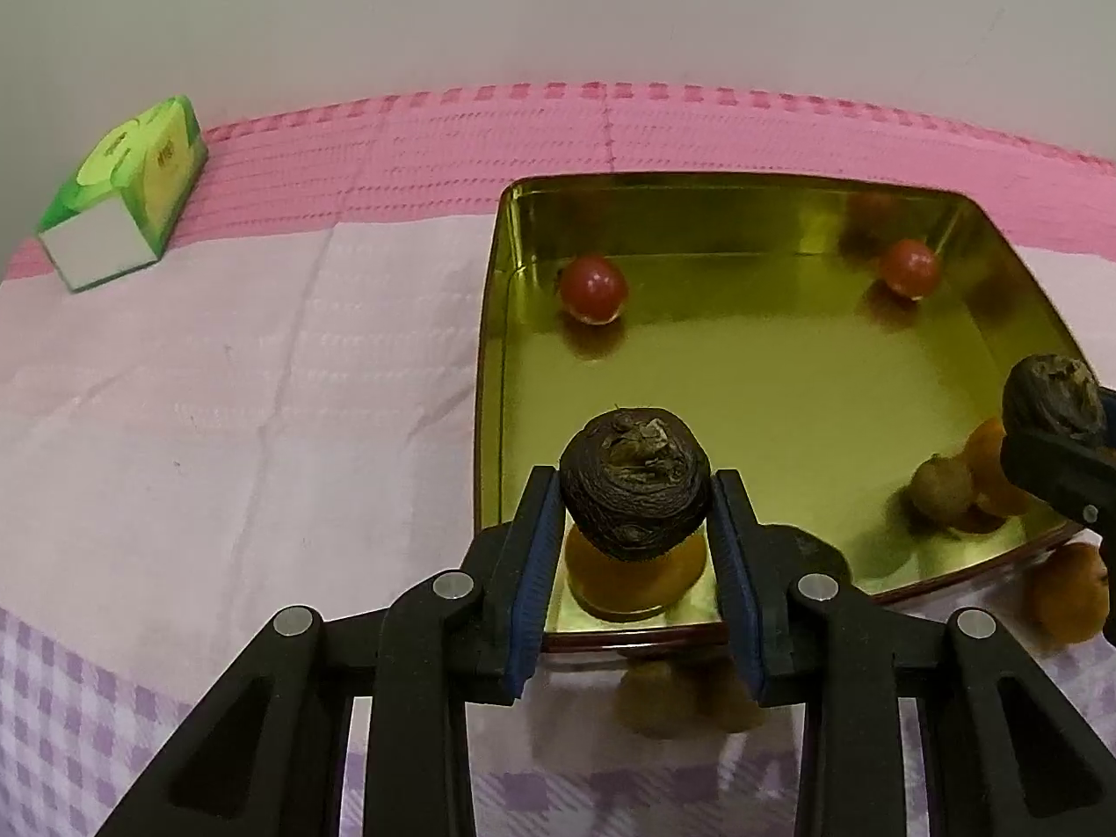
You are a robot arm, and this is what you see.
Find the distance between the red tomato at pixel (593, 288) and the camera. Approximately 8.4 inches
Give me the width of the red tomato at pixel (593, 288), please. Approximately 1.1 inches
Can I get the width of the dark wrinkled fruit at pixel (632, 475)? Approximately 1.2 inches
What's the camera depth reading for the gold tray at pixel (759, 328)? Approximately 9.2 inches
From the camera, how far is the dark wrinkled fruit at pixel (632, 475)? Approximately 4.3 inches
